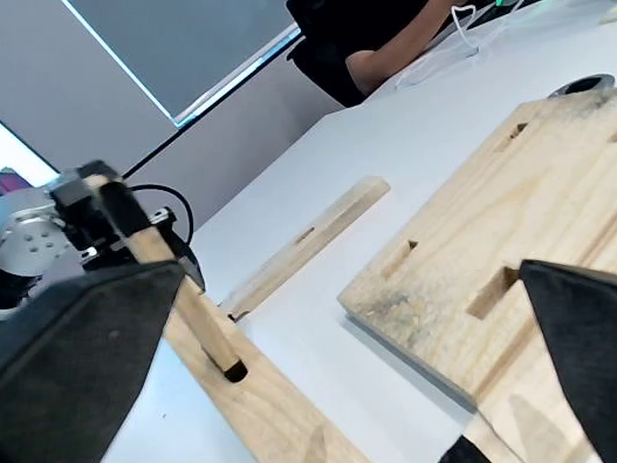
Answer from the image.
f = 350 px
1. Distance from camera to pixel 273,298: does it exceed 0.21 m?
Yep
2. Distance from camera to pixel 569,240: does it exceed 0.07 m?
Yep
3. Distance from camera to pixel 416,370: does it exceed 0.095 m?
Yep
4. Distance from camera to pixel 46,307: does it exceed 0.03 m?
Yep
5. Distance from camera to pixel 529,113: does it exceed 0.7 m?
Nope
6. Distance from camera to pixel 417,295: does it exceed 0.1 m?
Yep
